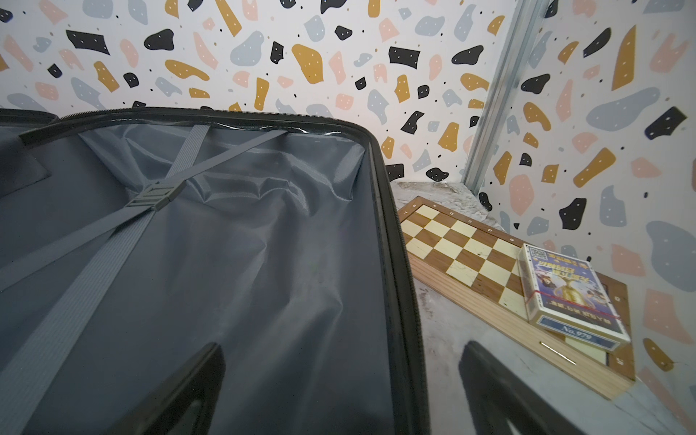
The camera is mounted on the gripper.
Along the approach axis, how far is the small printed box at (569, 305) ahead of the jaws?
About 89 millimetres.
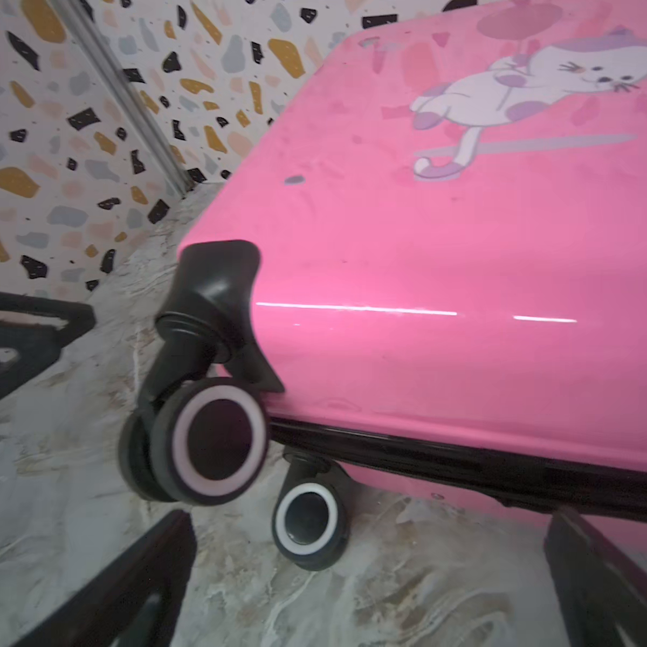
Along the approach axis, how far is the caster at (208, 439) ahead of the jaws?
About 59 millimetres.
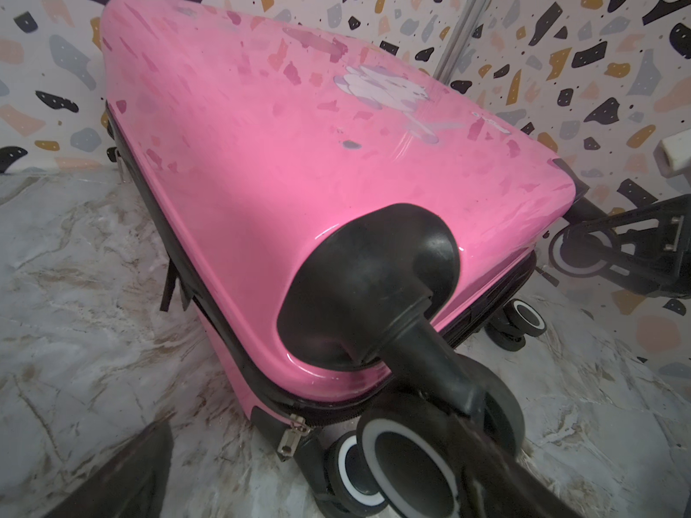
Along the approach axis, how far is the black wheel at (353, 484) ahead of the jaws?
About 64 millimetres.
